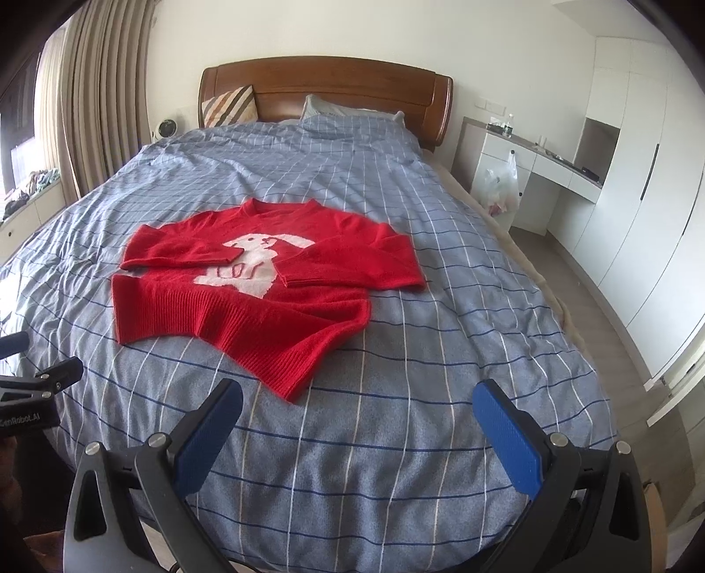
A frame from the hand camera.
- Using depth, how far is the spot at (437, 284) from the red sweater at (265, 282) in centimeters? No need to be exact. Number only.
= 25
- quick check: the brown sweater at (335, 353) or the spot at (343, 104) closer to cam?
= Can't see any brown sweater
